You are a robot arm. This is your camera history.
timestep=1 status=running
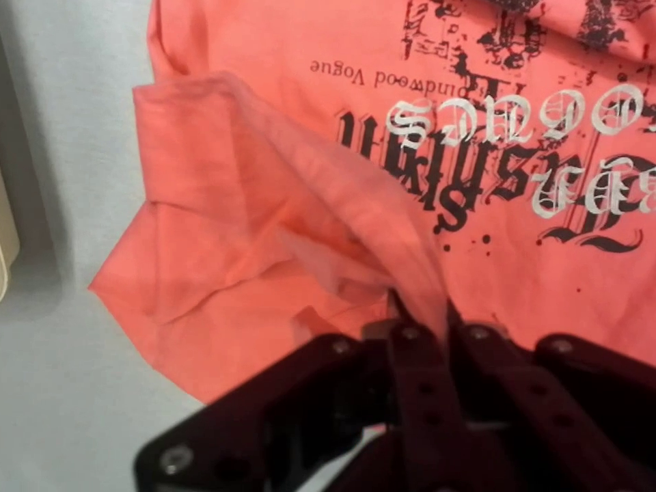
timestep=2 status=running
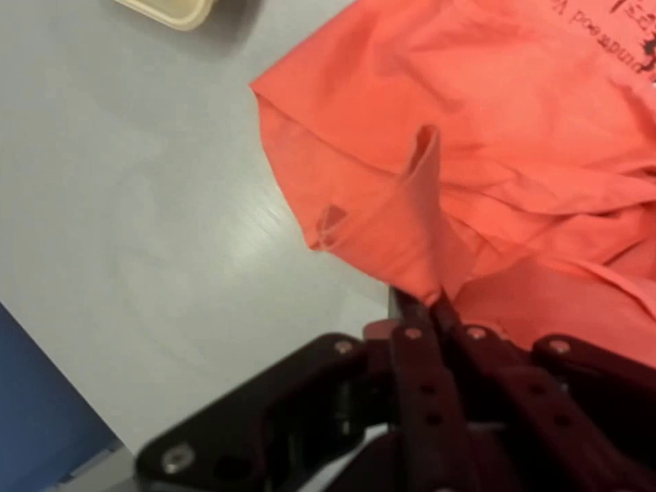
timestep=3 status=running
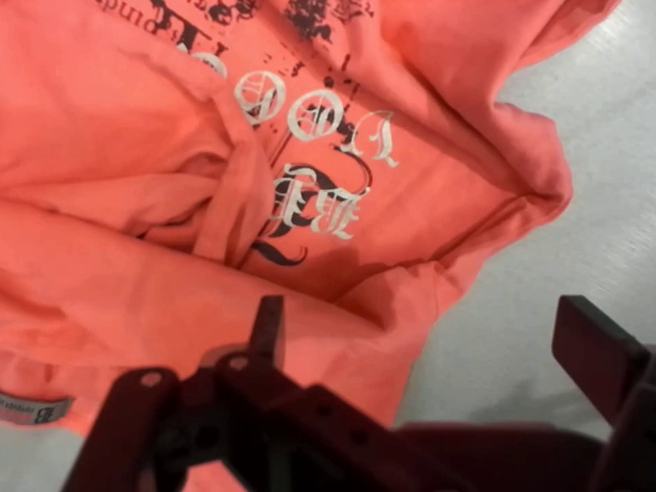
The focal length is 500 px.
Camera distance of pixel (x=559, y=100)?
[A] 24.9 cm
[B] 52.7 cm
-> A
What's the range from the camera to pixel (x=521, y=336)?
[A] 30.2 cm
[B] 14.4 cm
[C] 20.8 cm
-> A
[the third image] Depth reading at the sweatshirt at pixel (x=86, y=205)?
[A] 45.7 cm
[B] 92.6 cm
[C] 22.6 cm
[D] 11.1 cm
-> C
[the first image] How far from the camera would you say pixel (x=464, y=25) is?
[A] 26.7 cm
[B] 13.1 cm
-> A
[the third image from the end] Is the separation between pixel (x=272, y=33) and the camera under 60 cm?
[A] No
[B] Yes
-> B
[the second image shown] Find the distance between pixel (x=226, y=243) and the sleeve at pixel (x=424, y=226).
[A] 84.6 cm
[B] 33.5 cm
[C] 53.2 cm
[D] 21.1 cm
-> B
